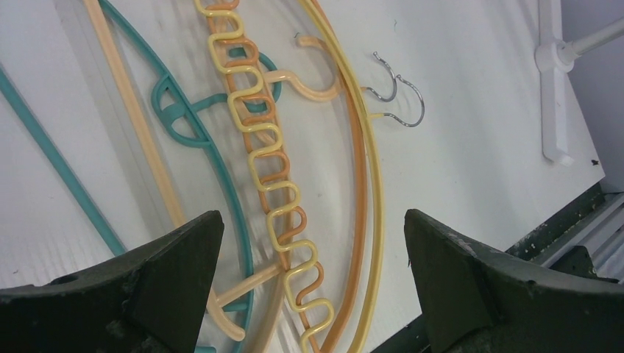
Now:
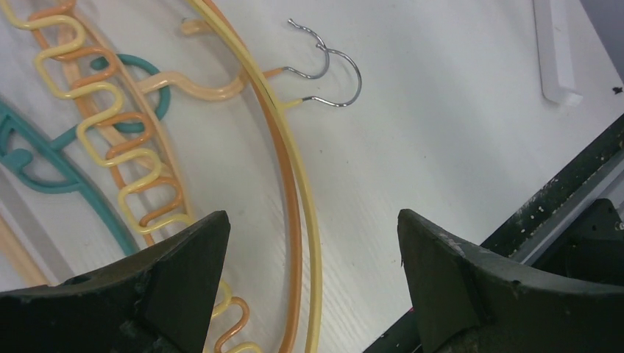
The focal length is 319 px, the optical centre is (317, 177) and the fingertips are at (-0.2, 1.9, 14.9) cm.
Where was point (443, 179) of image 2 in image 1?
[467, 201]
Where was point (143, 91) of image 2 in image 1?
[268, 81]
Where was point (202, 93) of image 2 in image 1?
[307, 92]
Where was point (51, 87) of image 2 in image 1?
[217, 62]
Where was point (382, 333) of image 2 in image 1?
[407, 324]
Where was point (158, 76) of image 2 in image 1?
[279, 72]
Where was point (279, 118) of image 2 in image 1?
[367, 122]
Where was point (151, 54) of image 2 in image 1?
[272, 53]
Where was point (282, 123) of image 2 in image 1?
[368, 127]
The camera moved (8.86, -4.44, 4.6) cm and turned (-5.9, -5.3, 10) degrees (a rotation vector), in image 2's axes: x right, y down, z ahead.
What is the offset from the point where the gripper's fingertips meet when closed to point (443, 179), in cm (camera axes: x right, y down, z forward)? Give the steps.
Match in image 1: (467, 201)
Lens distortion: small
Without the rotation = (467, 201) rotated by (5.9, 5.3, -10) degrees = (504, 138)
Shift in x = 504 - 443 = 61 px
Pixels from centre = 504 - 317 = 187 px
Depth = (focal length · move right - pixels from centre · move ahead) / shift = (319 · 8.86 - 187 · 4.6) / 61 = (2826.34 - 860.2) / 61 = 1966.14 / 61 = 32.2 cm
Right of the camera = (x - centre x) · depth / focal length = (443 - 317) · 32.2 / 319 = 12.7 cm
Down from the camera = (y - centre y) · depth / focal length = (179 - 177) · 32.2 / 319 = 0.2 cm
From the fingertips = (right, down, depth) - fingertips = (12.7, 0.2, 32.2) - (-0.2, 1.9, 14.9) = (12.9, -1.7, 17.3) cm
If I closed now, would that point be between the fingertips? no
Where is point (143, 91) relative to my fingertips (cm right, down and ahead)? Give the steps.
Match in image 1: (268, 81)
Lens distortion: small
Without the rotation = (268, 81) rotated by (5.9, 5.3, -10) degrees = (277, 53)
Shift in x = 277 - 143 = 134 px
Pixels from centre = 277 - 317 = -40 px
Depth = (focal length · move right - pixels from centre · move ahead) / shift = (319 · 8.86 - (-40) · 4.6) / 134 = (2826.34 - (-184)) / 134 = 3010.34 / 134 = 22.5 cm
Right of the camera = (x - centre x) · depth / focal length = (143 - 317) · 22.5 / 319 = -12.3 cm
Down from the camera = (y - centre y) · depth / focal length = (91 - 177) · 22.5 / 319 = -6.1 cm
From the fingertips = (right, down, depth) - fingertips = (-12.3, -6.1, 22.5) - (-0.2, 1.9, 14.9) = (-12.1, -8.0, 7.6) cm
If I closed now, would that point be between the fingertips? no
